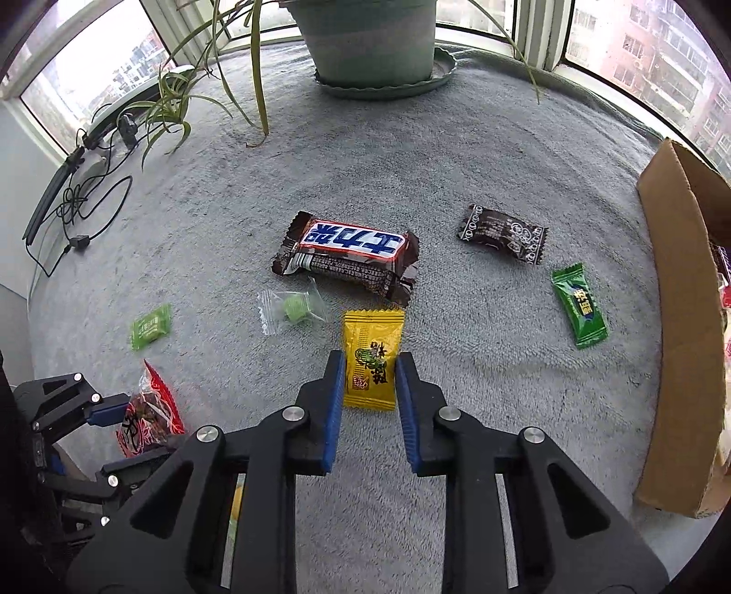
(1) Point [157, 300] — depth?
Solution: I'd estimate 17.6 cm.
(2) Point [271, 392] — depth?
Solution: I'd estimate 13.8 cm.
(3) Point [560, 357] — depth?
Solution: I'd estimate 11.9 cm.
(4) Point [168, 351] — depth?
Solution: I'd estimate 15.8 cm.
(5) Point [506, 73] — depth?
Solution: I'd estimate 22.2 cm.
